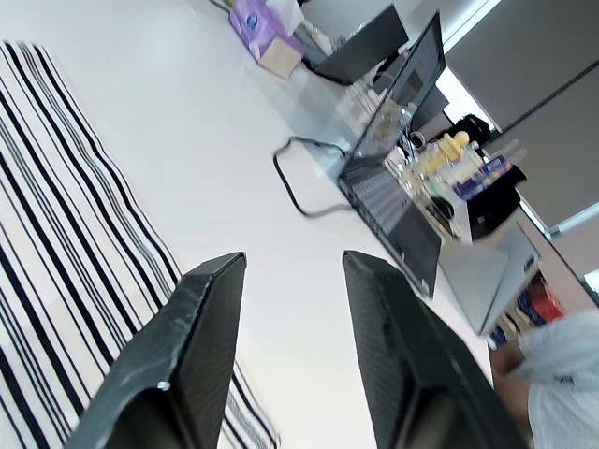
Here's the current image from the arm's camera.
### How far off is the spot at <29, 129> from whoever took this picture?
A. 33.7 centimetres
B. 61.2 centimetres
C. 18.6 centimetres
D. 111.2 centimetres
C. 18.6 centimetres

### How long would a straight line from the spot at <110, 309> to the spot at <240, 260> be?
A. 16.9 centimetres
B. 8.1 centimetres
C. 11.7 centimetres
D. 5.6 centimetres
C. 11.7 centimetres

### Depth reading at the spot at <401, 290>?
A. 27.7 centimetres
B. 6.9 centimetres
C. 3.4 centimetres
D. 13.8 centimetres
B. 6.9 centimetres

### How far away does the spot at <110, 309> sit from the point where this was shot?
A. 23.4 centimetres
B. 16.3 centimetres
B. 16.3 centimetres

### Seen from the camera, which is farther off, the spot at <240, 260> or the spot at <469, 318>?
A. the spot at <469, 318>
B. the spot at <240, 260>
A. the spot at <469, 318>

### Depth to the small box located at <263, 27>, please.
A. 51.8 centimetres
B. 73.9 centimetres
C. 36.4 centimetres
A. 51.8 centimetres

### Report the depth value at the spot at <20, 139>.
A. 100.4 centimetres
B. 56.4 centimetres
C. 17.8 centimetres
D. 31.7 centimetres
C. 17.8 centimetres

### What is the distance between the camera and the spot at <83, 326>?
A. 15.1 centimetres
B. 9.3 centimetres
A. 15.1 centimetres

